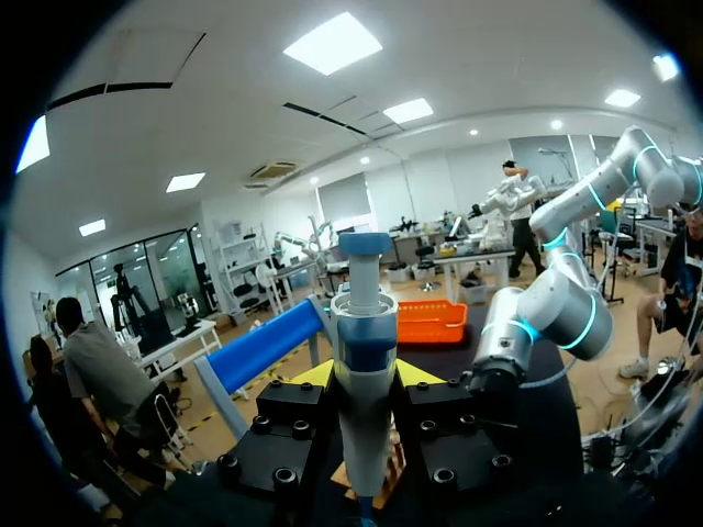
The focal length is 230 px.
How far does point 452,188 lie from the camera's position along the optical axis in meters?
4.660

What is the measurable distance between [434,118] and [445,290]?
2.679 m

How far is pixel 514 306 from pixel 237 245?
16.577 feet

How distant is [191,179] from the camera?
2.632 meters

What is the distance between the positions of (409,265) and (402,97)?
2858 mm

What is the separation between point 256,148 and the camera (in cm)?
269.5

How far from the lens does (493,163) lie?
4.081 metres

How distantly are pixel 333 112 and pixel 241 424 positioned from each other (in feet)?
9.955

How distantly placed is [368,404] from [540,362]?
23.00 inches

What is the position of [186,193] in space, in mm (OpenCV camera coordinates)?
(-3192, -1467, 3126)

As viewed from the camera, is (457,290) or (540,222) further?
(457,290)

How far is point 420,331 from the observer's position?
0.689 metres

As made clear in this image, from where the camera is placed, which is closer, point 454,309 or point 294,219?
point 454,309

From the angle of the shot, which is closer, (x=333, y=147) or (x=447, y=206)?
(x=333, y=147)

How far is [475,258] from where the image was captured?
170.4 centimetres

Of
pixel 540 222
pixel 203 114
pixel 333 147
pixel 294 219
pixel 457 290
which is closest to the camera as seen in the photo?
pixel 540 222

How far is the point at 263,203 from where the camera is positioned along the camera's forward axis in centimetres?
502.7

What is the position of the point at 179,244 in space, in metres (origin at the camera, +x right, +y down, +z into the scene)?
(-4.444, -0.744, 4.333)

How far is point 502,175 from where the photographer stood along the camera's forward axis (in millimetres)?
4077

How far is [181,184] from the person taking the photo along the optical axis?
2612mm

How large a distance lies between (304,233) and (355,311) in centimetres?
631.0

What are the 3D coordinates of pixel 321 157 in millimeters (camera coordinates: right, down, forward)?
(-792, -2222, 3971)

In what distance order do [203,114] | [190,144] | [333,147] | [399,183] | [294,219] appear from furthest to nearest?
[294,219] > [399,183] > [333,147] > [190,144] > [203,114]
